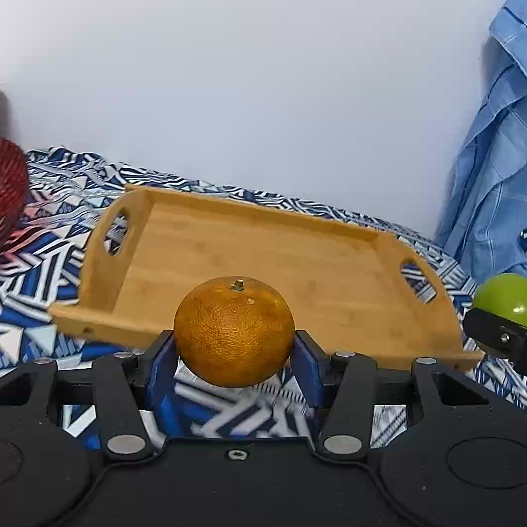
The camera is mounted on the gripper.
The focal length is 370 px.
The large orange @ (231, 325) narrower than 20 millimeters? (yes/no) no
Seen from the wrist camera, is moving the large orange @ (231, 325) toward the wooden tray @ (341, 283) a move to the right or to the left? right
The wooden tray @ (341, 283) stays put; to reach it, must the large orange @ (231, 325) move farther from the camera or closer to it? farther
